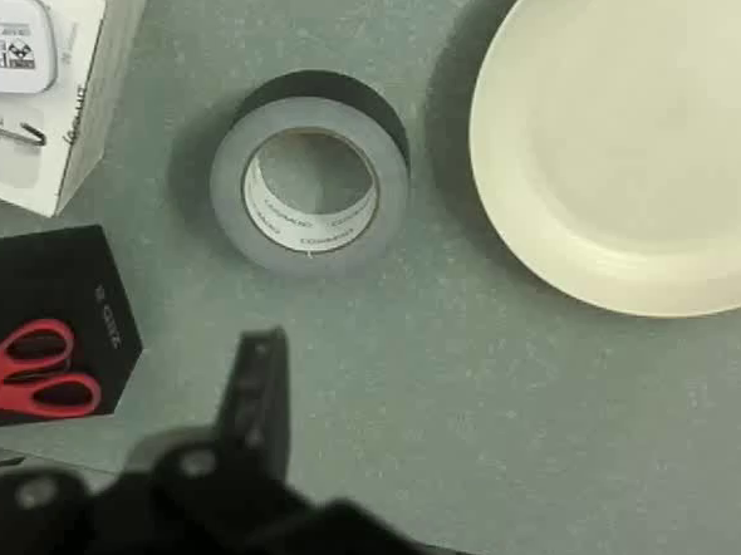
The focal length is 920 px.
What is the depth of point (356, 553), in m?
0.091
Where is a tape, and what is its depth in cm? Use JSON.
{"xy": [314, 102], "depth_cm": 51.3}
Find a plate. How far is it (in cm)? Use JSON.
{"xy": [705, 87], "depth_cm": 54.0}
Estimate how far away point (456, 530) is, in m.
0.722
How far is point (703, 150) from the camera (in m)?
0.557
